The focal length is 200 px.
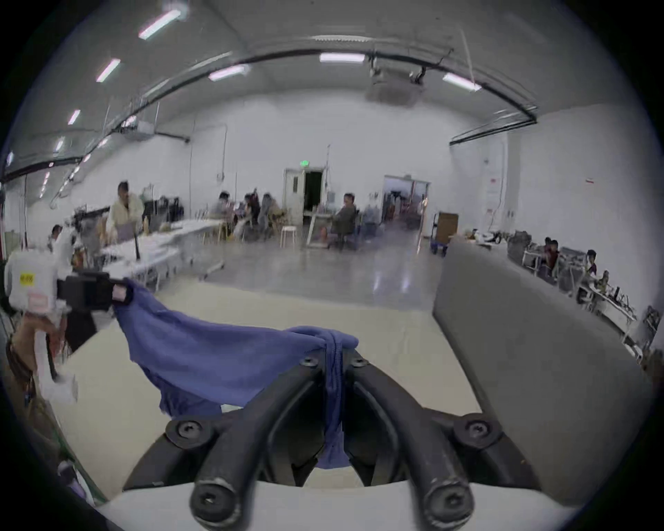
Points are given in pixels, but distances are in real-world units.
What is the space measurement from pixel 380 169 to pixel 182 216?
8550mm

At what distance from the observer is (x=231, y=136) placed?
5.90 meters

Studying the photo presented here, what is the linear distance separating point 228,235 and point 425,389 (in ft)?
17.47

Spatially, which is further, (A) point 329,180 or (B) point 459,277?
(A) point 329,180

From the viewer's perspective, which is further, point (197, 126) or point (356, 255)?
point (197, 126)

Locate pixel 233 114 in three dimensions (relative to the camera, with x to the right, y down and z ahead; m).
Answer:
(-3.839, -5.919, 5.570)

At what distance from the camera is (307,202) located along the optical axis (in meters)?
6.68

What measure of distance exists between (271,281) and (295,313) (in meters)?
1.68

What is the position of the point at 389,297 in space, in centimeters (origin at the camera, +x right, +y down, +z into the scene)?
(75.8, 41.9, 249.6)

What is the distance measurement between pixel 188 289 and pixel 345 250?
3.56 metres

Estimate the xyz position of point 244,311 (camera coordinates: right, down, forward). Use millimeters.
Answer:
(-521, 271, 1075)

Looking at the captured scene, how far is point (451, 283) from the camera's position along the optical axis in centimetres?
96.5

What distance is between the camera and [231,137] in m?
5.92

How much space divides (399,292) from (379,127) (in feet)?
19.52

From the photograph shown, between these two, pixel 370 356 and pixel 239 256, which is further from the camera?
pixel 239 256

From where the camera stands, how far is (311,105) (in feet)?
17.81

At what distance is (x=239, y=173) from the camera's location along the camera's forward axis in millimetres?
6400

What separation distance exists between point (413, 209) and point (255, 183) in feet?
19.22

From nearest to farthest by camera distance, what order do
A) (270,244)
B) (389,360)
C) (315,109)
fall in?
(389,360) < (270,244) < (315,109)

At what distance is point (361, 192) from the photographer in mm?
6413

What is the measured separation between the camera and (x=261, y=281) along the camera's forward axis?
2.64 m

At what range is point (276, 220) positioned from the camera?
541.0cm

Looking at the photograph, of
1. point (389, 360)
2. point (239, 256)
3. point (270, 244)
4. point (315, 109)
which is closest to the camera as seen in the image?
point (389, 360)
